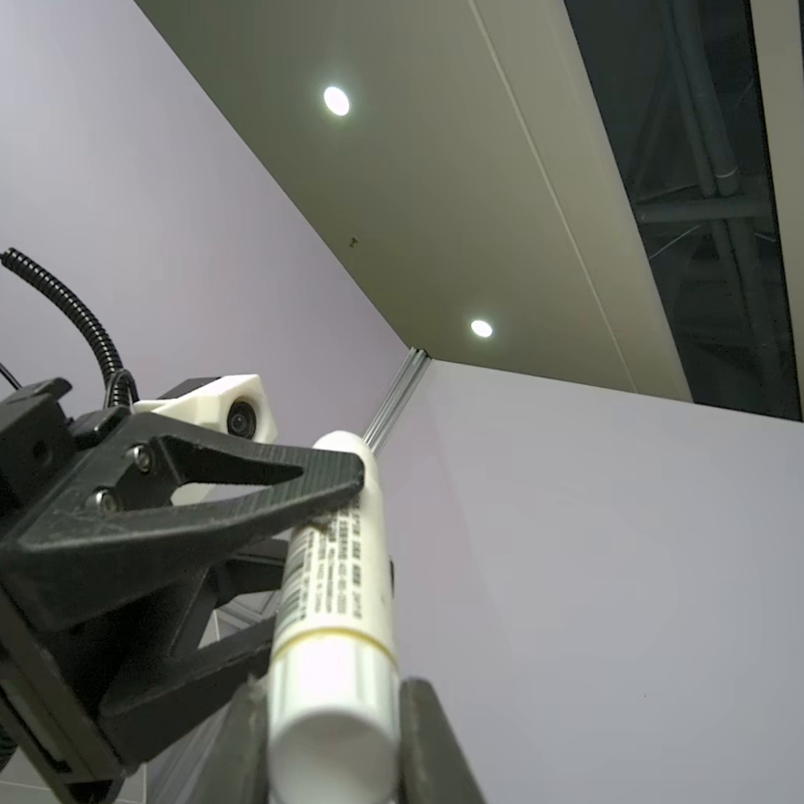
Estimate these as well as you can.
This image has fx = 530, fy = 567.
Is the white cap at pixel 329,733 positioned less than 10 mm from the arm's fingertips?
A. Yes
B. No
B.
